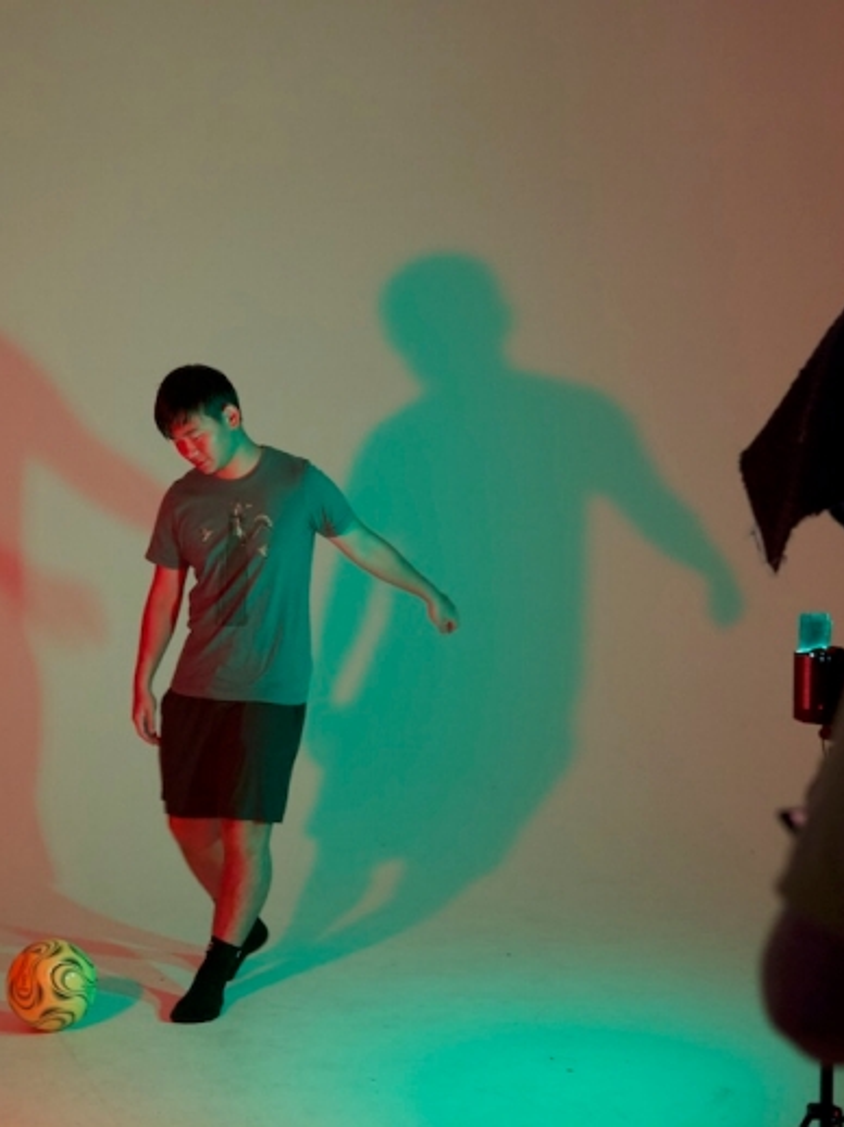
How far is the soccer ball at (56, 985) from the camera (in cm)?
333.0
